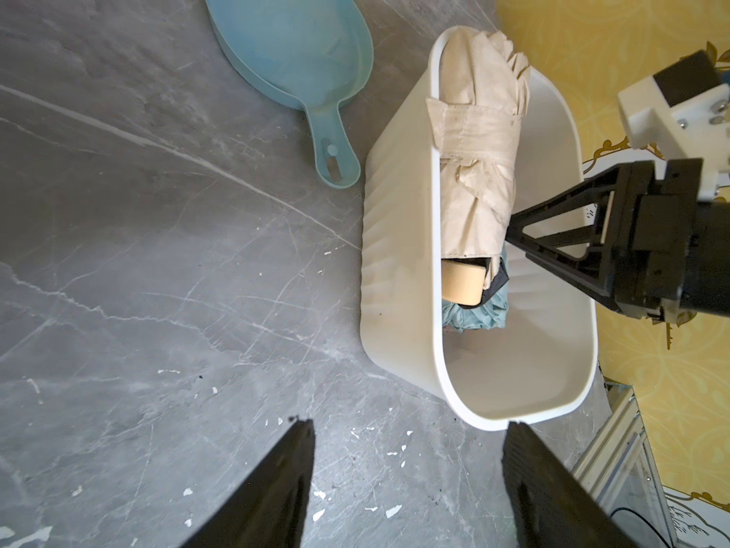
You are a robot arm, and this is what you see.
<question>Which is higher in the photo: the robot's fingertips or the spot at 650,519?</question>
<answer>The robot's fingertips.</answer>
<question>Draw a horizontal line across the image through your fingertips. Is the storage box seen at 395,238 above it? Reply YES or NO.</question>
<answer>YES.</answer>
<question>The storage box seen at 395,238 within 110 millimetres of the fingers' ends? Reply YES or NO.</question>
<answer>NO.</answer>
